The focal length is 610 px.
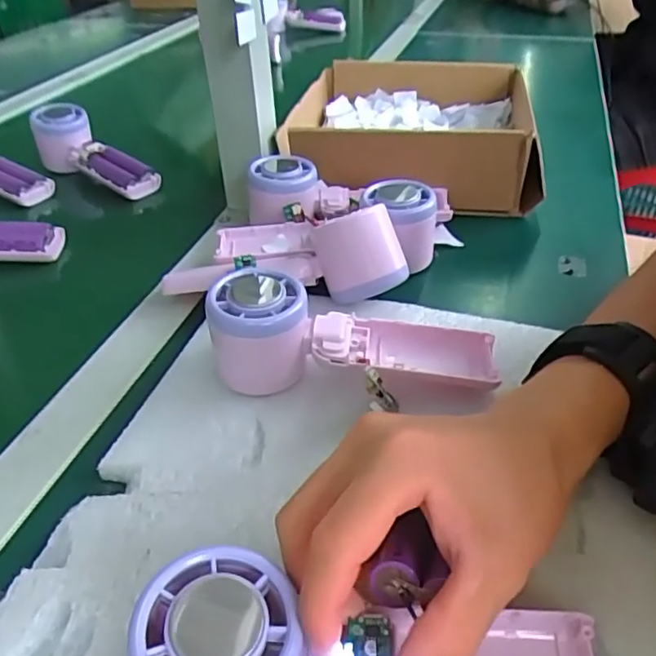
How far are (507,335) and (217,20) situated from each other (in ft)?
0.999

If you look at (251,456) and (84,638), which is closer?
(84,638)

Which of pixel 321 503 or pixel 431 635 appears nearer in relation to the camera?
pixel 431 635

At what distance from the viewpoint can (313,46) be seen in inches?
43.68

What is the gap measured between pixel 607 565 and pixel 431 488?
113 mm

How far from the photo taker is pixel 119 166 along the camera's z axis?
0.589m

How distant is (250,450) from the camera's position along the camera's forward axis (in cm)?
32.1

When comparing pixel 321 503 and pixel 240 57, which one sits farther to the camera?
pixel 240 57

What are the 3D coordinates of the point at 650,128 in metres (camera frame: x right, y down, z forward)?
(0.681, -0.421, 1.281)

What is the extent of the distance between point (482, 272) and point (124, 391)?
286 mm

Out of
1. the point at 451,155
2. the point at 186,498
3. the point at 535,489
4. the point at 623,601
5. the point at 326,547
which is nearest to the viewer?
the point at 326,547

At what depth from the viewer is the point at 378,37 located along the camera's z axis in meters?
2.008

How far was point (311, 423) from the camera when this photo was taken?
0.329 meters

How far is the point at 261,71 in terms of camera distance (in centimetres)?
47.8

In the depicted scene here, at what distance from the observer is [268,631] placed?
19.9cm

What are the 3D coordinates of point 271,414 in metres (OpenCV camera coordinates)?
(-0.032, 0.048, 0.339)

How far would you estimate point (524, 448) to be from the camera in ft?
0.755

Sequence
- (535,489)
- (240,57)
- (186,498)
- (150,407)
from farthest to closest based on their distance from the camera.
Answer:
(240,57), (150,407), (186,498), (535,489)

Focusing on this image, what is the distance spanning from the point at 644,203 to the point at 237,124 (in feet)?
5.231

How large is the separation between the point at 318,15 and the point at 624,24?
85.3cm

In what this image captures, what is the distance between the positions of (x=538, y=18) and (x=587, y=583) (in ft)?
3.997

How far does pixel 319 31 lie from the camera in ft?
3.551

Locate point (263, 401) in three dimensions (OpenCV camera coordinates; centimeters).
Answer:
(-3.7, 4.2, 34.8)
